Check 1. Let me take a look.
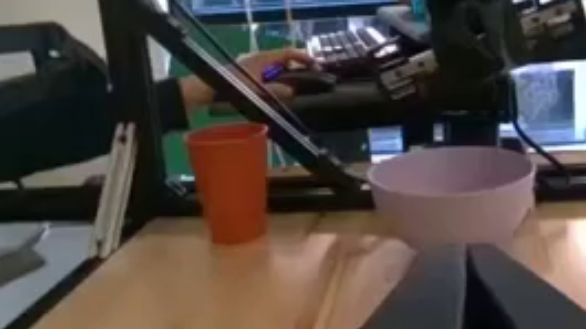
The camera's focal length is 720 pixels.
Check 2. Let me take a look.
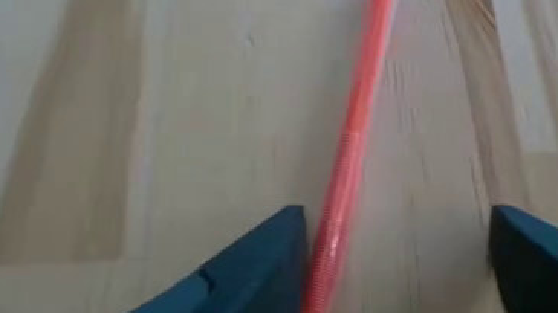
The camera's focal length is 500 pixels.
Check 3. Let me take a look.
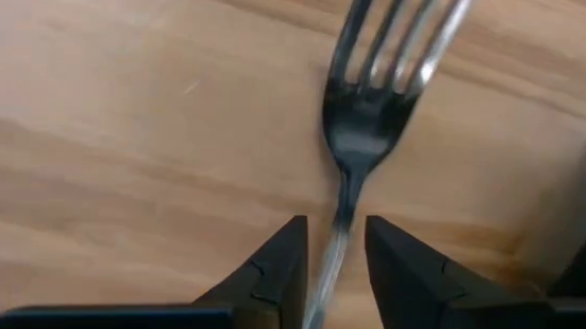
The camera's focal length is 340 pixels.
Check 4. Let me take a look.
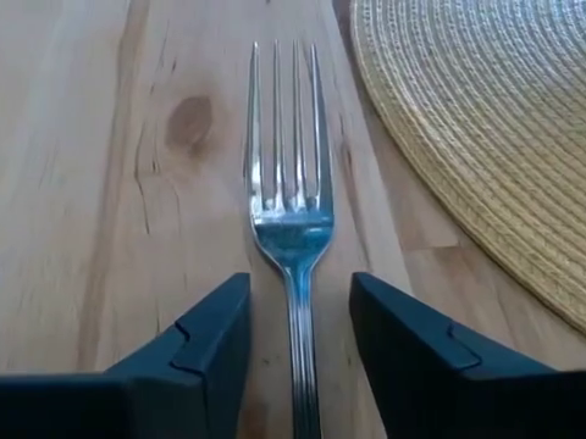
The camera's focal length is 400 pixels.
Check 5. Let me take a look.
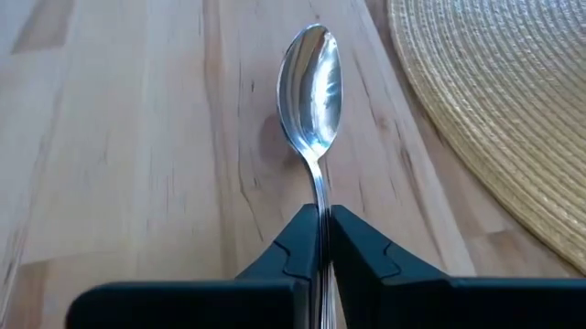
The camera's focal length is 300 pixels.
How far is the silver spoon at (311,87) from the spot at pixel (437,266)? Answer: Approx. 0.081 m
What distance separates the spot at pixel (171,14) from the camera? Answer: Approx. 0.169 m
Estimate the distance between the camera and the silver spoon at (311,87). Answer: Approx. 0.117 m
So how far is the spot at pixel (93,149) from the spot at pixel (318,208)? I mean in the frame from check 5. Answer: Approx. 0.105 m
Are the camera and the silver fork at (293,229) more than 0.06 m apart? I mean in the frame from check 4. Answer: Yes
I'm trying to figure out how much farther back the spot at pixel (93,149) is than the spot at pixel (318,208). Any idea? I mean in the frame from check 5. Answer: Approx. 0.029 m
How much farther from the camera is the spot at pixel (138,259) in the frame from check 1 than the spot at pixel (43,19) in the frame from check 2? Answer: 0.558 m
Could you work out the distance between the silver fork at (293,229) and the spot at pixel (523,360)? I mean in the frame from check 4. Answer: Approx. 0.066 m
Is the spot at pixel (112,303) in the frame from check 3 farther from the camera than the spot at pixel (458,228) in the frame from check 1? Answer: No
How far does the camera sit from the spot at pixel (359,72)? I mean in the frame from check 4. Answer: Approx. 0.156 m
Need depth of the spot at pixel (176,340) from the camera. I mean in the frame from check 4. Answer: Approx. 0.067 m
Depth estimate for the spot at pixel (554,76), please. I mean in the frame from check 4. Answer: Approx. 0.158 m
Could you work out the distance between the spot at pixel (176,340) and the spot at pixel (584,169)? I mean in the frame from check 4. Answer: Approx. 0.137 m
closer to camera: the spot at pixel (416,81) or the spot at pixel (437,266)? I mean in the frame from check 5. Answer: The spot at pixel (437,266)
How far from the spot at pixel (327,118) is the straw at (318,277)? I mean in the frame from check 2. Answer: Approx. 0.032 m
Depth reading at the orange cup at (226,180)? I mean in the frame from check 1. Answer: Approx. 0.676 m
